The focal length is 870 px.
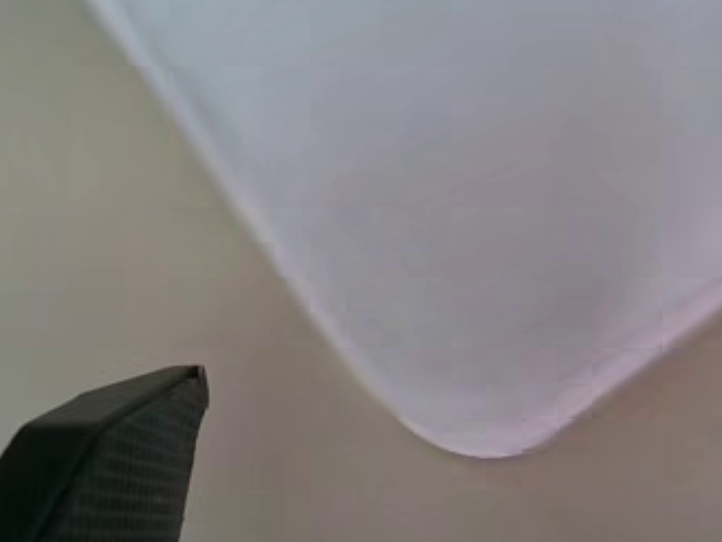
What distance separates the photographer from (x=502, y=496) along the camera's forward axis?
0.115 metres

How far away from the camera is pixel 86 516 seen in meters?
0.070

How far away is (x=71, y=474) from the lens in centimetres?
6.9

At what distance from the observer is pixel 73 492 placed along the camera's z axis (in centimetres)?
6.8

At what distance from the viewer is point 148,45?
14.6cm

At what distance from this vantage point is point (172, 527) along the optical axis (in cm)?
9.2

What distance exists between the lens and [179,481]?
0.309 ft
